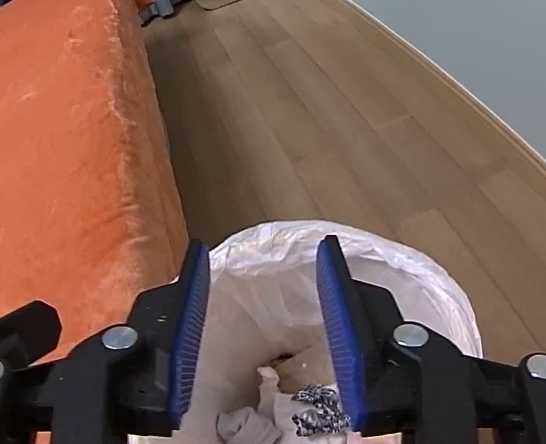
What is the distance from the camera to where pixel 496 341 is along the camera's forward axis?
0.758 meters

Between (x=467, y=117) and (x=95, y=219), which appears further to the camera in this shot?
(x=467, y=117)

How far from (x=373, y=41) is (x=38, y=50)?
3.575ft

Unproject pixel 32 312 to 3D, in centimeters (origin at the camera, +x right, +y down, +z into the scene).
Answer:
(-7.9, 3.3, 13.1)

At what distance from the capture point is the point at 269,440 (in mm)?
430

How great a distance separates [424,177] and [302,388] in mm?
724

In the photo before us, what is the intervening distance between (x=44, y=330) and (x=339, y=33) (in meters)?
1.573

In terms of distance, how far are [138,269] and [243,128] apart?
88.6 centimetres

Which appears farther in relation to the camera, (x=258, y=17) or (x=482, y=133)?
(x=258, y=17)

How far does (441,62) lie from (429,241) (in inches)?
21.57

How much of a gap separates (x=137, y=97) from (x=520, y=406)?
81.2cm

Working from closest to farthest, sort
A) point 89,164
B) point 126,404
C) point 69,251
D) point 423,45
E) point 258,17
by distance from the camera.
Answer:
point 126,404, point 69,251, point 89,164, point 423,45, point 258,17

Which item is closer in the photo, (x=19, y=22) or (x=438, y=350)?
(x=438, y=350)

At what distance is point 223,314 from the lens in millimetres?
405

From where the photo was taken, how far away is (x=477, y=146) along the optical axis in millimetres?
1053

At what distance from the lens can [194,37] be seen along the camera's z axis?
170.9 cm

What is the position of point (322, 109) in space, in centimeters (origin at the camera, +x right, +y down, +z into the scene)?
(14.5, -32.5, 126.7)

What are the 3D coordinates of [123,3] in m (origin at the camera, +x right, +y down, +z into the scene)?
(-0.420, -0.595, 1.085)

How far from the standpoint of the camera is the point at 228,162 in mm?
1207

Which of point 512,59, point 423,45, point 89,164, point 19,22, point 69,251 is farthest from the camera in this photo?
point 423,45

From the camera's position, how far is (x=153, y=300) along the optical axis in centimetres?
10.1

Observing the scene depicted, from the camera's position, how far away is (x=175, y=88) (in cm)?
148.8

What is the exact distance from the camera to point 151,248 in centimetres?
50.1
